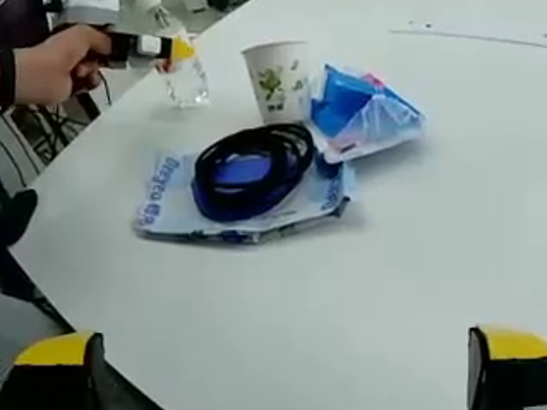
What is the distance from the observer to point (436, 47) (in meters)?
0.428

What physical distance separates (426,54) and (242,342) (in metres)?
0.413

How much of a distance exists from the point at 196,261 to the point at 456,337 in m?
0.208

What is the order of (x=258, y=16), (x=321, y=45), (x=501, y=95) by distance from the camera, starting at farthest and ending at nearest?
(x=258, y=16) → (x=321, y=45) → (x=501, y=95)

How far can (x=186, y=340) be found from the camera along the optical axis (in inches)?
9.82

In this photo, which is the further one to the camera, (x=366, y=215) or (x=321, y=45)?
(x=321, y=45)

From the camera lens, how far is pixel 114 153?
0.474 metres

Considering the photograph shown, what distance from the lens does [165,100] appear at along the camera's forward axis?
541mm

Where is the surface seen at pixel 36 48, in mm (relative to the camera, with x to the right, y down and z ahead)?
(-237, -150, 280)

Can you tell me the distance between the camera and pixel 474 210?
249 millimetres

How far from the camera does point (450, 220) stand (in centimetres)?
25.1

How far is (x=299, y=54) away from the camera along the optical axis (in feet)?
1.073

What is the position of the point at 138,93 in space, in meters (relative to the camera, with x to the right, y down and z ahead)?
(-0.246, -0.199, 0.604)

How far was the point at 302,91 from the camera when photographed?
13.49 inches

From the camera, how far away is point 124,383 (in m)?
0.241

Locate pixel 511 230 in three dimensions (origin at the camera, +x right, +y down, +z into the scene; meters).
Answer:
(0.174, 0.022, 0.226)

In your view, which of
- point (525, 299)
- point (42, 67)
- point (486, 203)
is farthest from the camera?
point (42, 67)

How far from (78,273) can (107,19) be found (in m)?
0.274

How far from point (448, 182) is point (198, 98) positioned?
356 millimetres

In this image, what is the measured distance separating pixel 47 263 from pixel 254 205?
259mm

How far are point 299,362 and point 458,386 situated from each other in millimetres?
100

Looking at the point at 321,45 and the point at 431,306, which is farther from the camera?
the point at 321,45
